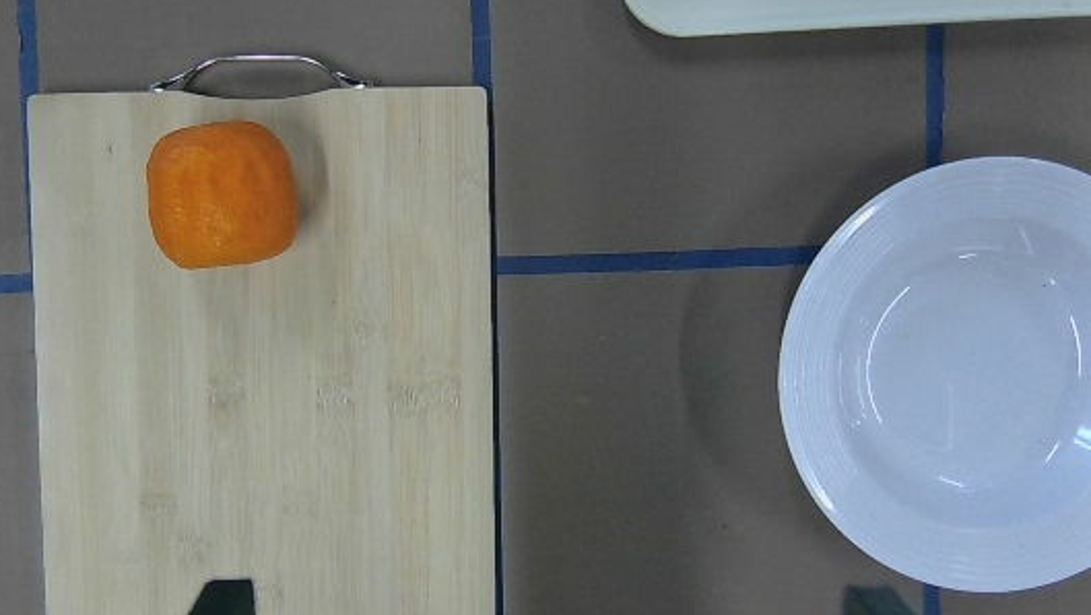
The breadth of the orange is about 3 inches.
